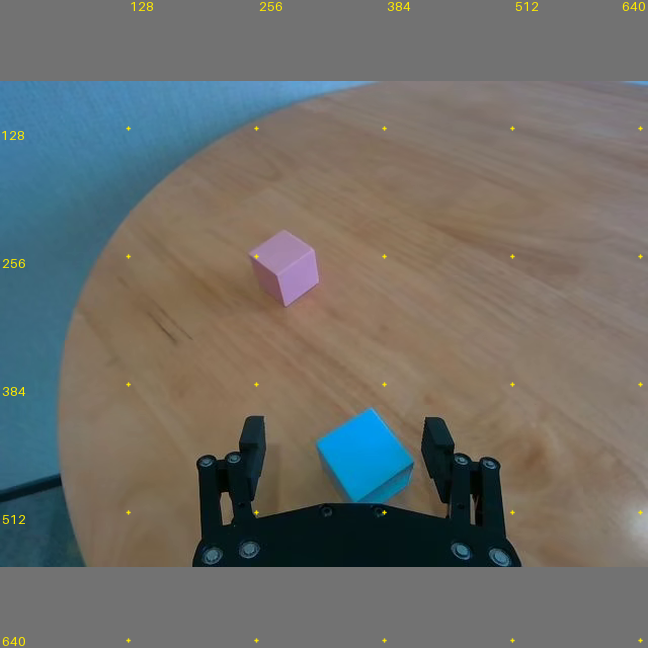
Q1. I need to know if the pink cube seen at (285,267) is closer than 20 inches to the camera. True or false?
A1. True

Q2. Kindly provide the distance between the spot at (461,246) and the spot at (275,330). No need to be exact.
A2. Around 6 inches

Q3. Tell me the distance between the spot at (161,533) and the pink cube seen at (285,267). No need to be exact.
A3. Around 6 inches

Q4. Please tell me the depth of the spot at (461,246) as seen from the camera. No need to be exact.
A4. Around 11 inches

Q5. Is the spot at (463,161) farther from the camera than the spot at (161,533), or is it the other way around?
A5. The spot at (463,161)

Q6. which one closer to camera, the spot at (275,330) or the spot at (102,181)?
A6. The spot at (275,330)

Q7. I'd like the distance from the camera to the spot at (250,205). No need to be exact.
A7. Around 13 inches

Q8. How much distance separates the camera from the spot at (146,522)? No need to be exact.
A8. Around 7 inches

